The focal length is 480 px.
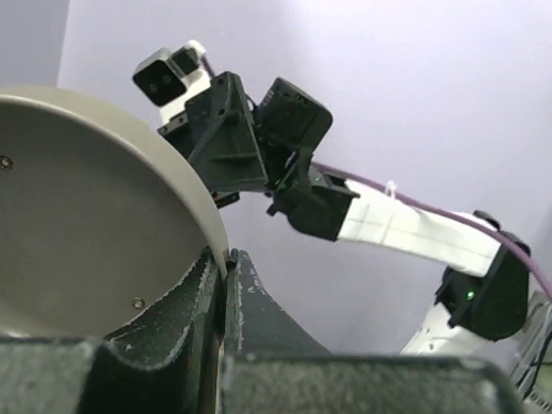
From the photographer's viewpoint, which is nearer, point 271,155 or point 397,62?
point 271,155

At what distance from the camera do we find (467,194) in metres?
0.857

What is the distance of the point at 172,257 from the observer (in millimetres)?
157

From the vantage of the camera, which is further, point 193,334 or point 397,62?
point 397,62

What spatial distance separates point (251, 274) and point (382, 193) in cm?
43.9

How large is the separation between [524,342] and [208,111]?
0.718 m

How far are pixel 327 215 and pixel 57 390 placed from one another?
47.1cm

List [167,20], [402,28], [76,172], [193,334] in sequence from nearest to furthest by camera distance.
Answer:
[193,334]
[76,172]
[402,28]
[167,20]

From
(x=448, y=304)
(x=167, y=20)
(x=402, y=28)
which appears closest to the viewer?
(x=448, y=304)

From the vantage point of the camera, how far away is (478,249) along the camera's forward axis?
1.764ft

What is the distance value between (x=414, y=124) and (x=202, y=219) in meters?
0.771

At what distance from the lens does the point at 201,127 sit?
42.1 cm

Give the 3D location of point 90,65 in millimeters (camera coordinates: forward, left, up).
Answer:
(912, 362, 276)

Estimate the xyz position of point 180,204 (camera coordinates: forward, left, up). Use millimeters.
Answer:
(144, 29, 1)

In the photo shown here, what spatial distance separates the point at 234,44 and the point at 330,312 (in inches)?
21.25

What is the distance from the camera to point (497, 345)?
0.869 m

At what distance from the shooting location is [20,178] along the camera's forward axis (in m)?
0.147

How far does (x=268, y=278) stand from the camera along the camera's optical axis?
961 mm

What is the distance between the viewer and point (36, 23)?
0.818 m

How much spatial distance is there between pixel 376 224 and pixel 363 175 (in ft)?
1.219

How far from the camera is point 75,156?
14.2 cm

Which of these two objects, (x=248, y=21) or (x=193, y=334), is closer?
(x=193, y=334)

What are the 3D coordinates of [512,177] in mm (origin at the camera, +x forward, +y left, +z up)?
(838, -400, 50)
